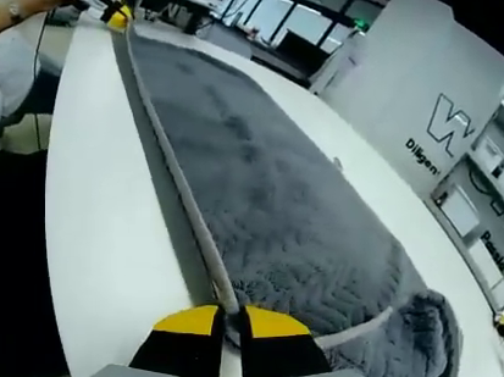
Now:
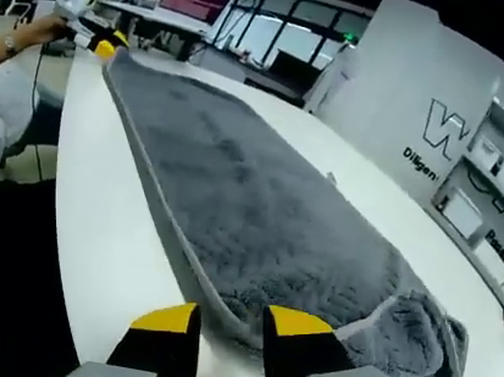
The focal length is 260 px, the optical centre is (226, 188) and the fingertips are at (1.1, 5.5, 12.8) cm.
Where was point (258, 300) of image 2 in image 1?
[263, 293]
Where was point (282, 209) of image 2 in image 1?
[289, 193]
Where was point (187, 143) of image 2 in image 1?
[194, 118]
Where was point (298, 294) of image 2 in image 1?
[303, 288]
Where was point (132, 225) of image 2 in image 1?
[132, 204]
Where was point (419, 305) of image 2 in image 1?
[435, 310]
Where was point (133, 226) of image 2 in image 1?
[134, 205]
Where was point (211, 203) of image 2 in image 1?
[218, 182]
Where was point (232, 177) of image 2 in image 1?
[239, 156]
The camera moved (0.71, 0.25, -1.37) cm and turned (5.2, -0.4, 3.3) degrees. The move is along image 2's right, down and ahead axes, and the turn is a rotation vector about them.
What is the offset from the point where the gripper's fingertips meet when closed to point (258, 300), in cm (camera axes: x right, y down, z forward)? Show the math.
Match in image 1: (263, 293)
Lens distortion: too large to triangulate
Depth by eye ≈ 14.9 cm
Right of the camera ≈ 1.9 cm
Down from the camera ≈ 6.9 cm
From the fingertips = (right, down, depth) - fingertips = (1.9, 6.9, 14.9) - (1.1, 5.5, 12.8) = (0.8, 1.4, 2.1) cm
Between the fingers? no
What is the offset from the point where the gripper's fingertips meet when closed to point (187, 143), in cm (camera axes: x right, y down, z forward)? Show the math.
Match in image 1: (194, 118)
Lens distortion: small
Corrected for the turn = (194, 118) rotated by (-5.2, 0.4, -3.3) degrees = (193, 145)
Disparity in x = 193 - 187 = 6 px, too small to triangulate
Depth by eye ≈ 28.6 cm
Right of the camera ≈ -4.4 cm
Down from the camera ≈ -5.1 cm
From the fingertips = (right, down, depth) - fingertips = (-4.4, -5.1, 28.6) - (1.1, 5.5, 12.8) = (-5.5, -10.6, 15.8) cm
Between the fingers? no
